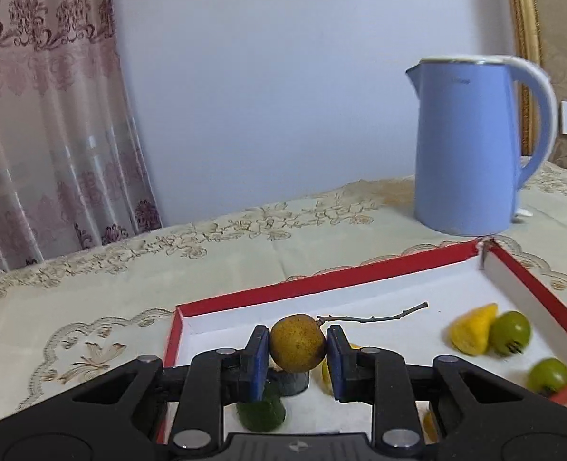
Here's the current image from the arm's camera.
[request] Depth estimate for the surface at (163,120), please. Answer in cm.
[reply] 115.4 centimeters.
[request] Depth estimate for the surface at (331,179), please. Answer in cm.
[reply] 112.6 centimeters.
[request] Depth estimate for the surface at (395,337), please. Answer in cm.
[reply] 27.7 centimeters.
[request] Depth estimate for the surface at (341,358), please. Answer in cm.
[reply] 10.4 centimeters.
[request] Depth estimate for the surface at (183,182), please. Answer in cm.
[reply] 124.5 centimeters.
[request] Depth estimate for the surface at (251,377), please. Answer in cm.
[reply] 10.2 centimeters.
